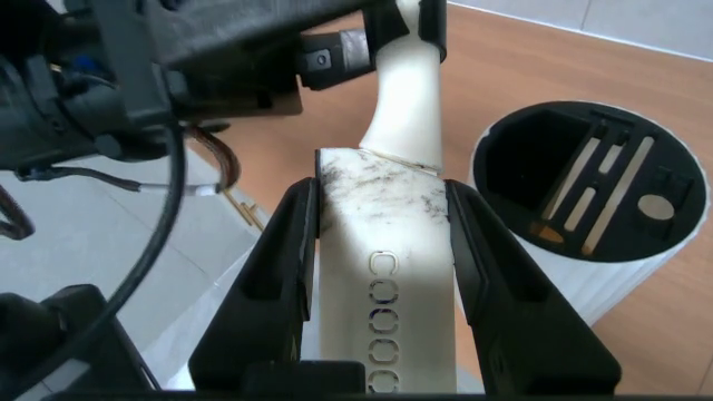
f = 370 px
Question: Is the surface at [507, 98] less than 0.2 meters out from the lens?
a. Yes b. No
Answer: b

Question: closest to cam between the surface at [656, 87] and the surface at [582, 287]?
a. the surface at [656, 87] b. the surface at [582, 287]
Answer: b

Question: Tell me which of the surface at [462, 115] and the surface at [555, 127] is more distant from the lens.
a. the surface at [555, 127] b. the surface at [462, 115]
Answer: b

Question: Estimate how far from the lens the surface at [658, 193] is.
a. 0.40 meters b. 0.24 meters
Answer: b

